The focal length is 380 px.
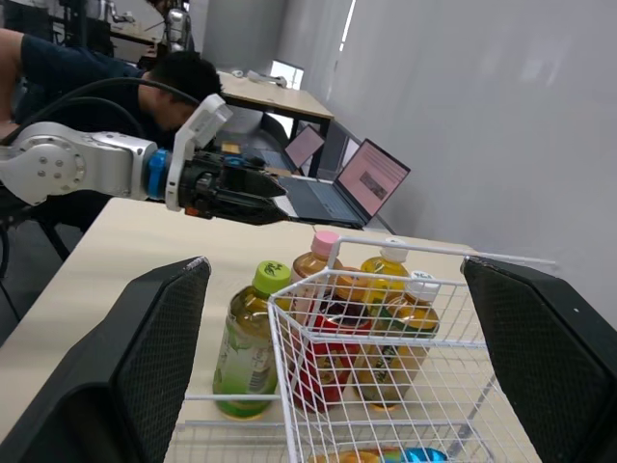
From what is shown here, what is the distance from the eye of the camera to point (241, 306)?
332 millimetres

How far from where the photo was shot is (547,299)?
0.07m

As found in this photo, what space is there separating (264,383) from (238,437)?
55 mm

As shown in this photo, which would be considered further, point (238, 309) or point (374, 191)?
point (374, 191)

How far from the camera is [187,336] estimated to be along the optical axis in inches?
3.29

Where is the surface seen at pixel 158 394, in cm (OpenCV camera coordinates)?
(-2.7, 3.0, 6.8)

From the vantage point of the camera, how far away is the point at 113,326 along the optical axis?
6.4 centimetres

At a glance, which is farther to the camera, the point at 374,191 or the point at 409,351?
the point at 374,191

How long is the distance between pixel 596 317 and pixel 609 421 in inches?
0.67

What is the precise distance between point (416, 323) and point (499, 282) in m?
0.30

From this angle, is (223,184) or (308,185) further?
(308,185)

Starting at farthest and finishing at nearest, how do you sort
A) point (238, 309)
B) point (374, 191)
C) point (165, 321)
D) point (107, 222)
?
point (374, 191)
point (107, 222)
point (238, 309)
point (165, 321)

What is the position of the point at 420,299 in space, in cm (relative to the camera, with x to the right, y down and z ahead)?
(11.2, 6.7, 37.2)

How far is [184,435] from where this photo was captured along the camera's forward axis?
1.113ft

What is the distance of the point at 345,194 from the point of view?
1.20m

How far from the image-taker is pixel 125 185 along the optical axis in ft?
1.18

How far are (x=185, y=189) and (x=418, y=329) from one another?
0.26 metres

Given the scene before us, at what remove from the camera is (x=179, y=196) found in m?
0.36

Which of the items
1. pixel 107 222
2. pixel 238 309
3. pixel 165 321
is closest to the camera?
pixel 165 321

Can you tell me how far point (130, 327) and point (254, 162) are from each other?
12.92 inches

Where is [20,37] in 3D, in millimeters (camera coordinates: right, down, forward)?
(-654, -444, 852)

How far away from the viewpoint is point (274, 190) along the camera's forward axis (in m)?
0.37

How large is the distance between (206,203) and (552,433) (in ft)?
1.09
